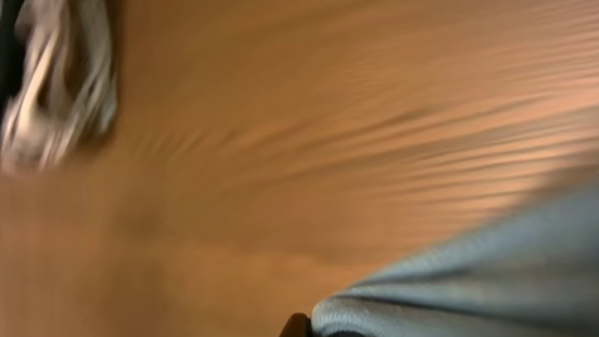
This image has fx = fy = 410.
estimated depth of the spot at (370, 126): 32.0 centimetres
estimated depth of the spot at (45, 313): 69.6 centimetres
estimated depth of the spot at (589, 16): 23.2 centimetres
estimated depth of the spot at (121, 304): 54.9 centimetres
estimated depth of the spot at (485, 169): 26.8 centimetres
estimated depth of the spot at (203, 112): 43.7 centimetres
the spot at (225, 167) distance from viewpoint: 42.0 centimetres
